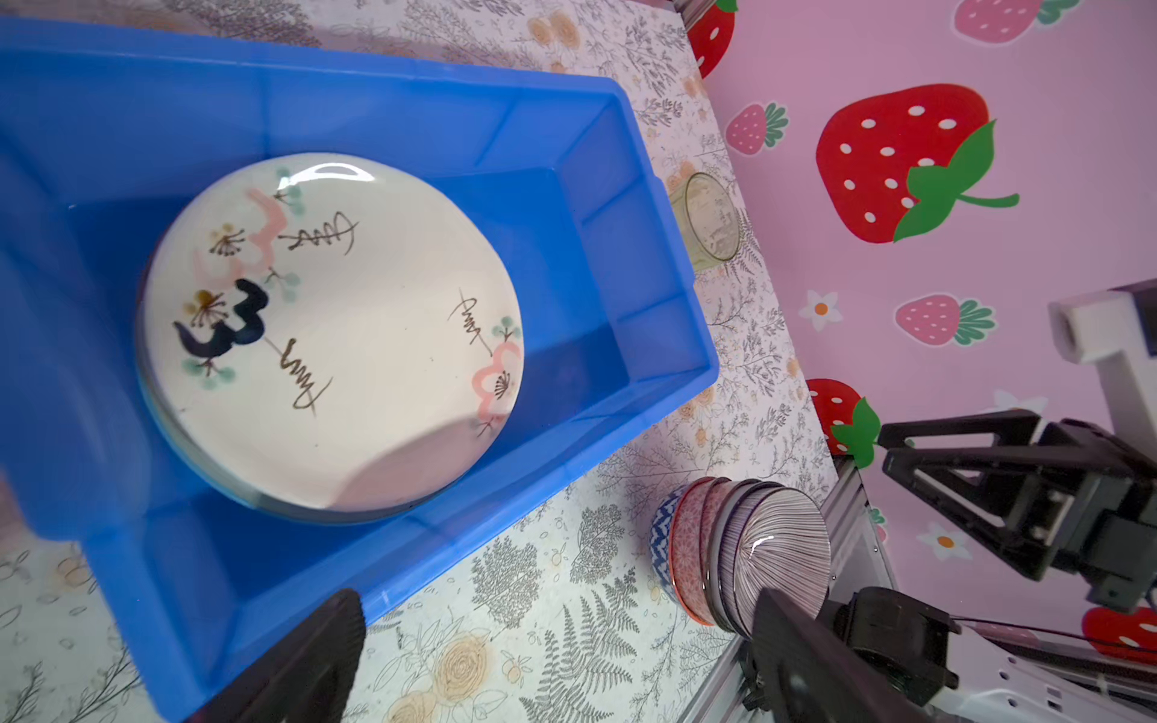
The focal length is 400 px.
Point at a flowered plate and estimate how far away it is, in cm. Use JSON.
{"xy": [331, 329], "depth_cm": 24.2}
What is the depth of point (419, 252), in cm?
27.6
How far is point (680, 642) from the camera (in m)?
0.402
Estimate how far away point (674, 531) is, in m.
0.338
